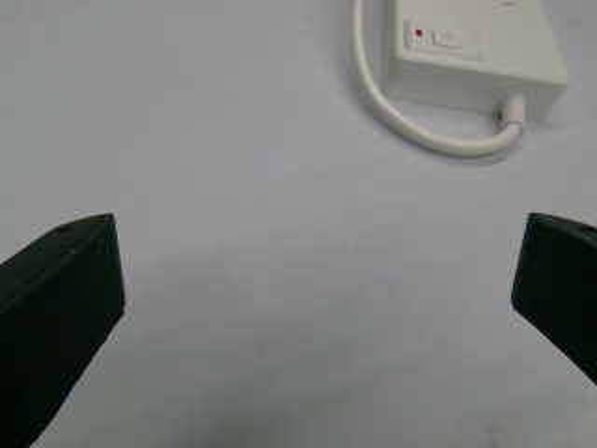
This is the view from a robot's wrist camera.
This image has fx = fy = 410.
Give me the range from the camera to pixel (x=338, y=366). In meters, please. 0.132
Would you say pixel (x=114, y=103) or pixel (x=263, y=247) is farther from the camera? pixel (x=114, y=103)
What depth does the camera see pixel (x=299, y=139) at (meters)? 0.191
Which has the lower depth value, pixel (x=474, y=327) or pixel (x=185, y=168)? pixel (x=474, y=327)
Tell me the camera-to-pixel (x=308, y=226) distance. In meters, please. 0.163
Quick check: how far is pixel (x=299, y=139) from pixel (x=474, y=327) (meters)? 0.109
